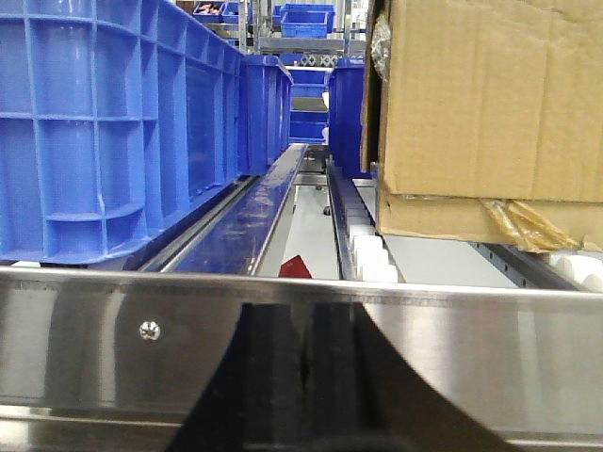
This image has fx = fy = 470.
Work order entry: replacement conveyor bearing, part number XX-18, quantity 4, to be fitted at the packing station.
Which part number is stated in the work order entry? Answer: XX-18
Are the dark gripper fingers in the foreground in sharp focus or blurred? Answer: Blurred
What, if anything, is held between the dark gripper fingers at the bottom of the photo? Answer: Nothing visible
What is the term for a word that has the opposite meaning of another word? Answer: Antonym
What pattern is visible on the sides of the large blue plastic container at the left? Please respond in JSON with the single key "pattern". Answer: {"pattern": "grid of raised ribs"}
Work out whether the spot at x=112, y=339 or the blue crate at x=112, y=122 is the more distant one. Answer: the blue crate
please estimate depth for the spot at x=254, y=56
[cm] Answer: 64.6 cm
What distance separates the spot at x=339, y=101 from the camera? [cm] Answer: 74.5 cm
